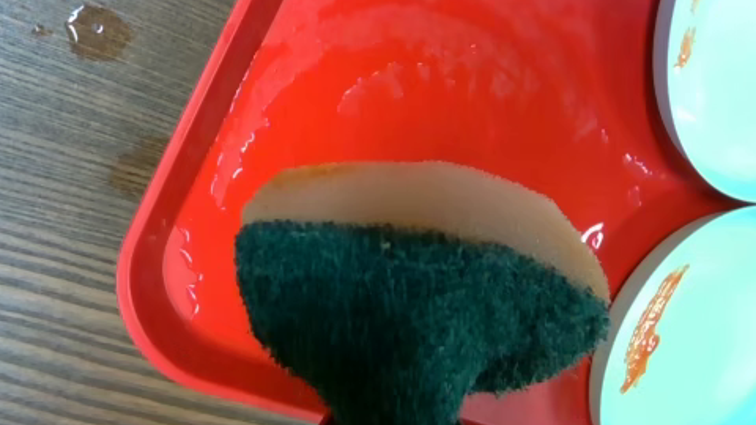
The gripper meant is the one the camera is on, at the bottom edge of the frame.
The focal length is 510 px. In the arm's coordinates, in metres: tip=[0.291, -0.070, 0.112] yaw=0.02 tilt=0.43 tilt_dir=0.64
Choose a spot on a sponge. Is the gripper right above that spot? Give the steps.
Sponge: at (418, 304)
Spot straight below the gripper: (285, 246)
Gap right in the image ≈ -0.003 m
Gap up in the image ≈ 0.028 m (measured in the arm's xy plane; from this camera angle, the point appears below the landing spot)
Image right, in the arm's axes = (cos(yaw), sin(yaw)) = (cos(0.02), sin(0.02)) = (1.000, 0.020)
Image up, in the arm's axes = (-sin(yaw), cos(yaw)) = (-0.020, 1.000)
Move = gap right · image right + gap up · image up = -0.003 · (1.000, 0.020) + 0.028 · (-0.020, 1.000) = (-0.004, 0.028) m
Target = tip + move = (0.291, -0.070) + (-0.004, 0.028) = (0.287, -0.042) m
Distance to move = √((-0.004)² + 0.028²) = 0.028 m
Lined up (within 0.02 m)? 0.028 ≥ 0.02, so no
